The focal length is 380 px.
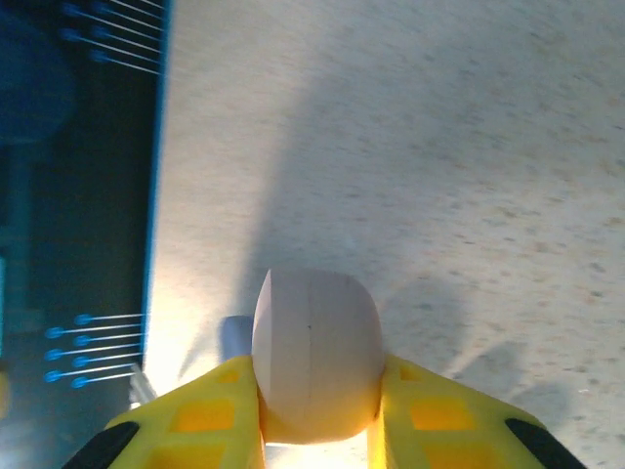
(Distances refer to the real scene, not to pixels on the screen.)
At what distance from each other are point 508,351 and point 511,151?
0.094 m

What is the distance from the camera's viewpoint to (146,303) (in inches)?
27.12

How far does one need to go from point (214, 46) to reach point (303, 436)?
0.488 metres

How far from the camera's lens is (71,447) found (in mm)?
644

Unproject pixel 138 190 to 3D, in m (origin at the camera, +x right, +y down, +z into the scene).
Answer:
(-0.308, -0.085, 0.667)

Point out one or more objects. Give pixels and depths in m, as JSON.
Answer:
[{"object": "case", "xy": [314, 343], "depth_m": 0.074}]

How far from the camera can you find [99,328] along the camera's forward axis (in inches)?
25.69

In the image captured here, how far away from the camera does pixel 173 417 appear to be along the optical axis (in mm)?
65

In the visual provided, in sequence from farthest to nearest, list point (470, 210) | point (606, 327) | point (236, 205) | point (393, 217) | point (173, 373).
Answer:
point (173, 373) → point (236, 205) → point (393, 217) → point (470, 210) → point (606, 327)

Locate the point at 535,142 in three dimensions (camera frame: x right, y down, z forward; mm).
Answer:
(101, -44, 173)

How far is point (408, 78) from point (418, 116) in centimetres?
2.6

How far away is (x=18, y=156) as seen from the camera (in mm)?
557

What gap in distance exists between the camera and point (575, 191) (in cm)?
16.0

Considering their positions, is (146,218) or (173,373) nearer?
(173,373)

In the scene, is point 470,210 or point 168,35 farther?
point 168,35

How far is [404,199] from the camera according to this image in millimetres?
230

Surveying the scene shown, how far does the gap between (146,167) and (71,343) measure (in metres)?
0.321

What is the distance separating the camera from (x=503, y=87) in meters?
0.185
